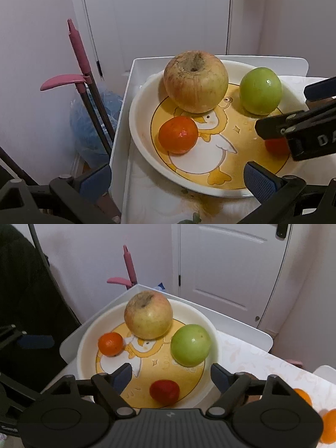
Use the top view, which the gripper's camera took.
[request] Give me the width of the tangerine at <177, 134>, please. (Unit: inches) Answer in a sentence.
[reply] The breadth of the tangerine at <177, 134> is about 1.6 inches.
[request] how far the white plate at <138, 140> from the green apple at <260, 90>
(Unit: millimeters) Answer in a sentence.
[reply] As the crow flies, the white plate at <138, 140> to the green apple at <260, 90> is 145 millimeters.
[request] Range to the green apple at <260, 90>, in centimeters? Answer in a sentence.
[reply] Seen from the camera, the green apple at <260, 90> lies at a depth of 24.2 centimeters.
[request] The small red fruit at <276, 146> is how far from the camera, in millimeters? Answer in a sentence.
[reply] The small red fruit at <276, 146> lies at roughly 213 millimeters from the camera.
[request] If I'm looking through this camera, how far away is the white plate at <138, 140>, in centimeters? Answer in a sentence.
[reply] Seen from the camera, the white plate at <138, 140> lies at a depth of 20.4 centimeters.
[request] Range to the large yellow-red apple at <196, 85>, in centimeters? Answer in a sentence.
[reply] The estimated depth of the large yellow-red apple at <196, 85> from the camera is 23.0 centimeters.
